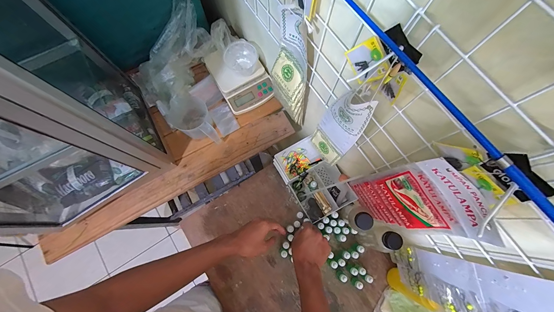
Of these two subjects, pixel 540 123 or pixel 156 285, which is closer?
pixel 540 123

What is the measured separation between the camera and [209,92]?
0.728 m

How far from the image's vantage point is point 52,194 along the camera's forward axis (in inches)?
22.39

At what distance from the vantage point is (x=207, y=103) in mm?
720

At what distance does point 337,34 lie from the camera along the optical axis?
1.222 feet

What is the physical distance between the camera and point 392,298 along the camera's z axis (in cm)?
66.1

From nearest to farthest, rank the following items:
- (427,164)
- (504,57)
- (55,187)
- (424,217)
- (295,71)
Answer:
(504,57)
(427,164)
(424,217)
(295,71)
(55,187)

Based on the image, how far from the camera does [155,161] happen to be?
626mm

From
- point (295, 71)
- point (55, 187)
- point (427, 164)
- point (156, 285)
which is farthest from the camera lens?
point (55, 187)

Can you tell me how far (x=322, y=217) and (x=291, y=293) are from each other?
235 mm

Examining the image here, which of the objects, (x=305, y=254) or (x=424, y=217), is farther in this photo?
(x=305, y=254)

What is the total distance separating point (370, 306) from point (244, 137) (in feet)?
1.993

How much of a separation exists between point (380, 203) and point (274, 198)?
34.5 cm

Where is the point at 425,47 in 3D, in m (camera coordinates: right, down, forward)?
(0.161, -0.118, 0.252)

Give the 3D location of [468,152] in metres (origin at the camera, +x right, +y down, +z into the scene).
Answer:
(0.210, -0.004, 0.256)

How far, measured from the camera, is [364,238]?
0.667m

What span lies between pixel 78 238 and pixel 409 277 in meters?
0.850

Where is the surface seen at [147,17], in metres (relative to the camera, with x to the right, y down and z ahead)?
(-0.363, -0.388, 0.655)

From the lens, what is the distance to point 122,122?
1.928 ft

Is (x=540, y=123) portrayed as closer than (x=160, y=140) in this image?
Yes

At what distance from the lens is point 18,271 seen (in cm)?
133.1

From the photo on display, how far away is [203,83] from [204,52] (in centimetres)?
9.4

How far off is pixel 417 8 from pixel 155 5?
2.225 ft
